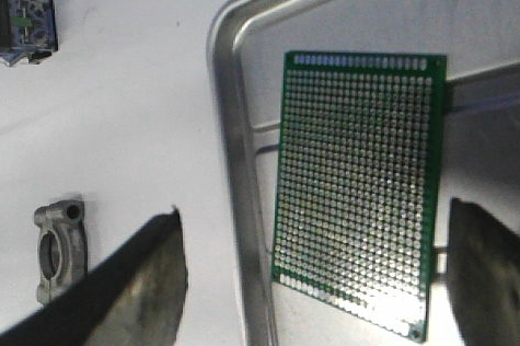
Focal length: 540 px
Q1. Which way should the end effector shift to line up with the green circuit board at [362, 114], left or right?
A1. Right.

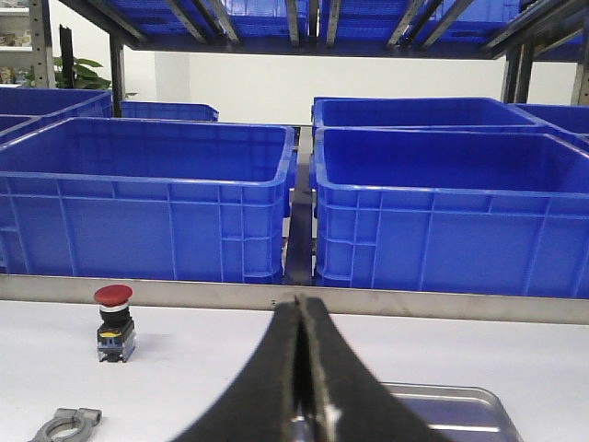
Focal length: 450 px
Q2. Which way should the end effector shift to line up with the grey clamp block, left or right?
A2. Left.

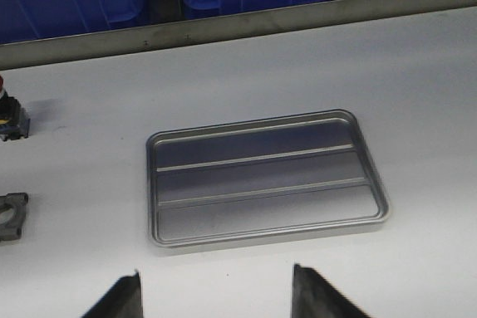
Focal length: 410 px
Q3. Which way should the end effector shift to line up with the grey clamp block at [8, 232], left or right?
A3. Left.

